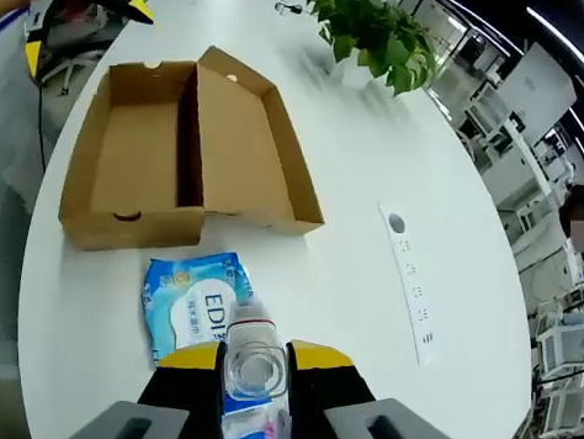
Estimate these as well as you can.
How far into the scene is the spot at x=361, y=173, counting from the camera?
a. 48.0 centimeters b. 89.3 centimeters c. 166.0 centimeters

a

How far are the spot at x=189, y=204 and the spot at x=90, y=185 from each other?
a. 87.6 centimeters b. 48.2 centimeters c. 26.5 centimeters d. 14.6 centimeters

d

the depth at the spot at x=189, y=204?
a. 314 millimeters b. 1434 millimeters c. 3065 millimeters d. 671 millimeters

a

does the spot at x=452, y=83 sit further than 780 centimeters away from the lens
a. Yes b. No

b

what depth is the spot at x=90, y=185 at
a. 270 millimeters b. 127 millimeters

a

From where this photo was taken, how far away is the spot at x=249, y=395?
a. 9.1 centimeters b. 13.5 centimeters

a

